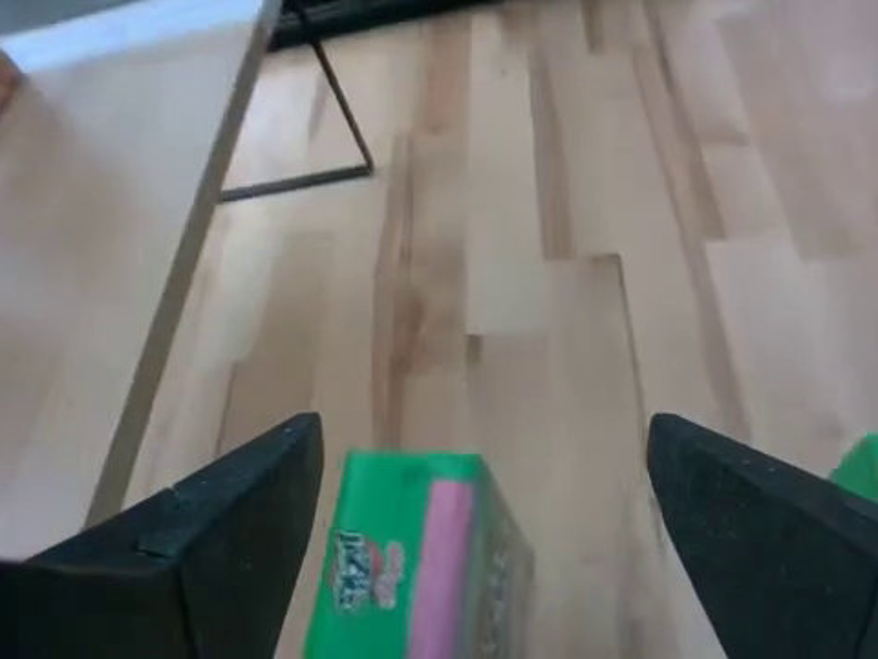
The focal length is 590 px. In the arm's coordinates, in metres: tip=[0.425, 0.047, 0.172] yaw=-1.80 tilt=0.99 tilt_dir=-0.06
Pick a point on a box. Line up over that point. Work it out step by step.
Box: at (430, 561)
Spot straight below the gripper: (566, 615)
Offset right in the picture: about -0.025 m
Offset up in the picture: about -0.008 m (as if seen from straight overhead; perspective puts the point's pixel above the landing spot)
Picture right, in the arm's axes = (cos(yaw), sin(yaw)) = (cos(-1.80), sin(-1.80)) = (-0.227, -0.974)
Picture up, in the arm's axes = (-sin(yaw), cos(yaw)) = (0.974, -0.227)
Move = offset right * picture right + offset up * picture up = -0.025 * (-0.227, -0.974) + (-0.008) * (0.974, -0.227) = (-0.002, 0.026) m
Goal = tip + move = (0.425, 0.047) + (-0.002, 0.026) = (0.423, 0.073) m
Length of the move = sqrt((-0.002)^2 + 0.026^2) = 0.026 m
Lined up to begin with (within 0.02 m)? 0.026 >= 0.02, so no
